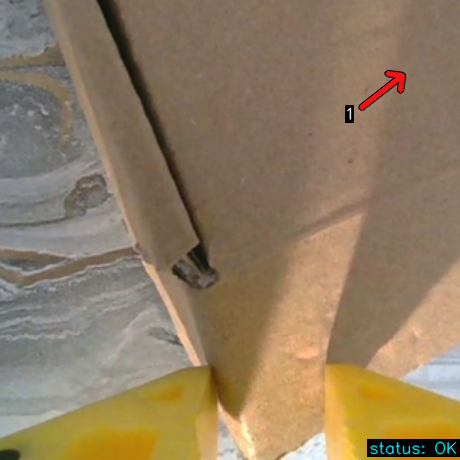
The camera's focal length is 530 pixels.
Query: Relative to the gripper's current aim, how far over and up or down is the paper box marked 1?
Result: right by 24 millimeters and up by 50 millimeters
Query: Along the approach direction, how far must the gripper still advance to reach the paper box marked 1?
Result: 28 millimeters
